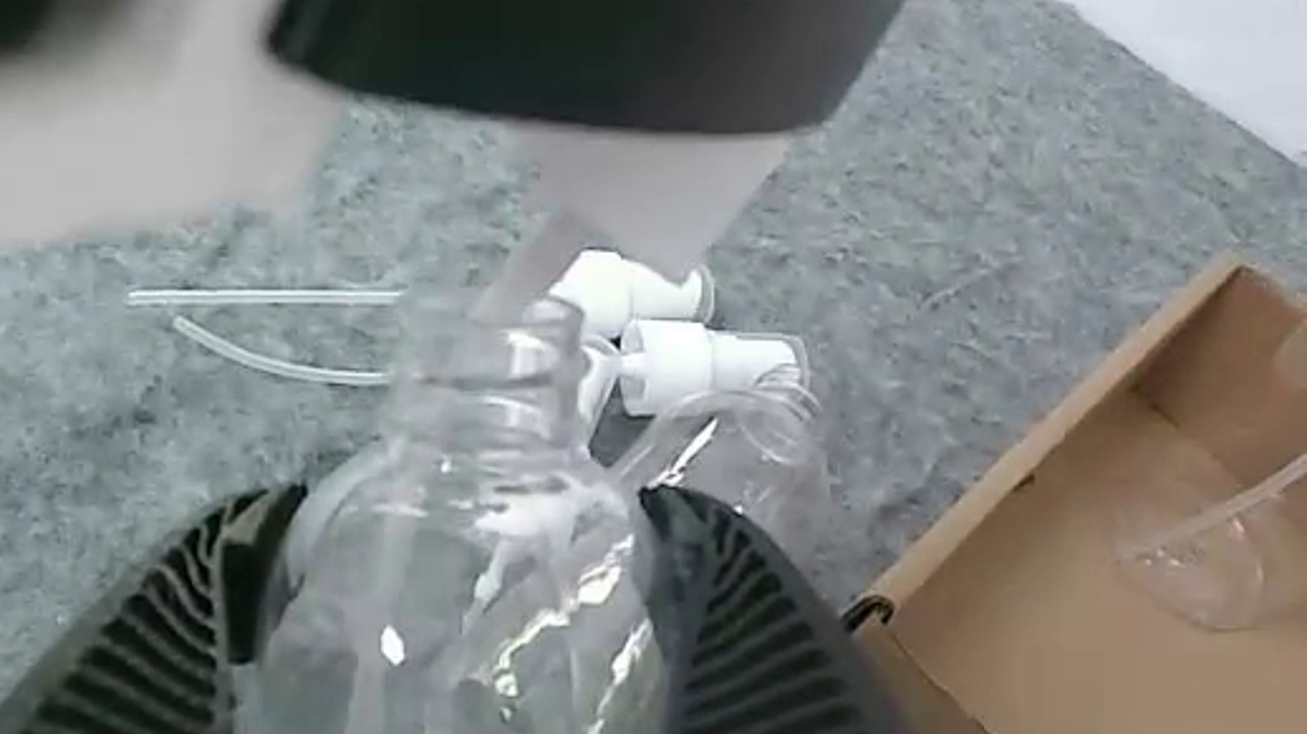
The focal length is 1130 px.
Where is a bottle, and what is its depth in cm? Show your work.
Position in the image: (457, 704)
Edges: (273, 592), (649, 592)
Apparent span = 649 - 273 = 376 px
Real span ≈ 3.8 cm
Depth = focal length · real span / apparent span = 1130 · 3.8 / 376 = 11.4 cm
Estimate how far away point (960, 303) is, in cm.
33.6
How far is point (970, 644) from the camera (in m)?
0.27
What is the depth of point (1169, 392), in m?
0.31
